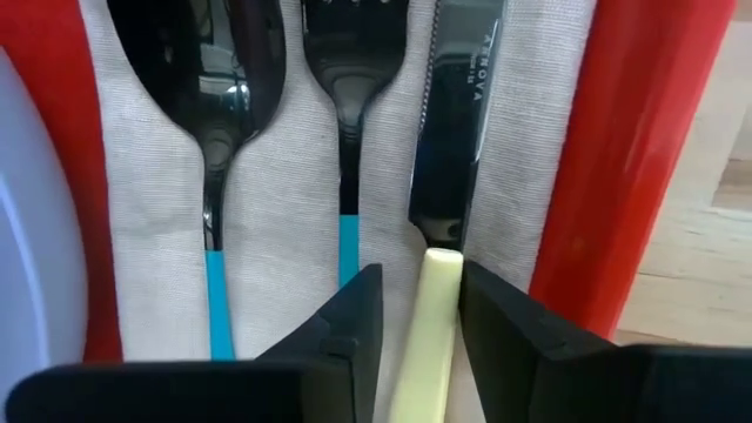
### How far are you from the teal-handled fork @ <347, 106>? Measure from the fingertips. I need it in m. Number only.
0.051

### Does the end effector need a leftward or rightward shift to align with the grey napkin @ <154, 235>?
left

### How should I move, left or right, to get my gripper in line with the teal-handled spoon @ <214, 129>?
left

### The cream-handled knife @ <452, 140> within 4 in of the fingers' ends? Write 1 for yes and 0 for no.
1

